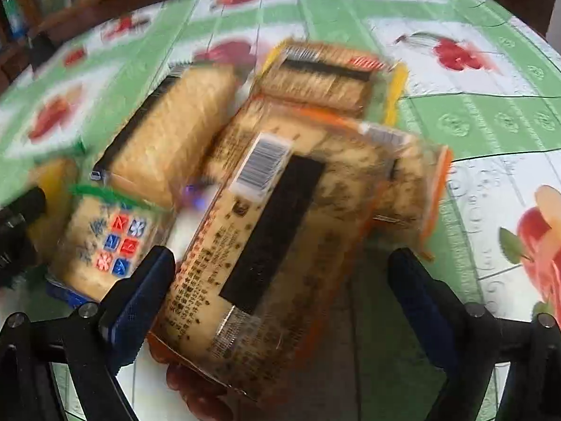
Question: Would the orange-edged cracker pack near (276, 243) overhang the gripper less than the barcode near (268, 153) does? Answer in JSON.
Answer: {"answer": "no"}

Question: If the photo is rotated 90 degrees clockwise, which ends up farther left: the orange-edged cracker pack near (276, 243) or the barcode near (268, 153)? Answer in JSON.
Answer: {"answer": "the orange-edged cracker pack"}

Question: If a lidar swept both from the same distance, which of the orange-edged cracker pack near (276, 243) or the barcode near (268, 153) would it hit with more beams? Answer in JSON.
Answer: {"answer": "the orange-edged cracker pack"}

